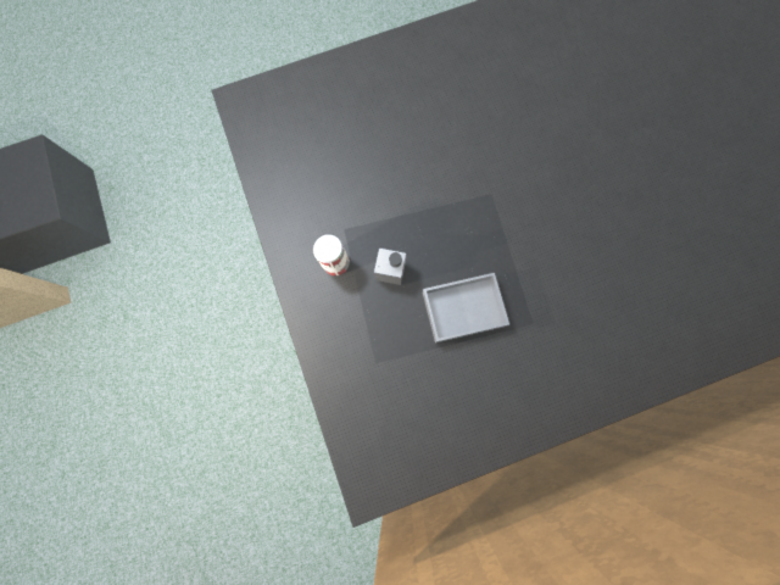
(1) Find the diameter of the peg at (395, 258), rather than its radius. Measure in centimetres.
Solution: 2.9
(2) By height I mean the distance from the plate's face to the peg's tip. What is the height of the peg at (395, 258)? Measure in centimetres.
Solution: 2.5
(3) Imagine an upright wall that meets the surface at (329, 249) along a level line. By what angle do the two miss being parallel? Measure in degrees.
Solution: 90
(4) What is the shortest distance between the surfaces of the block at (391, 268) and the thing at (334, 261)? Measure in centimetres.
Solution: 7.4
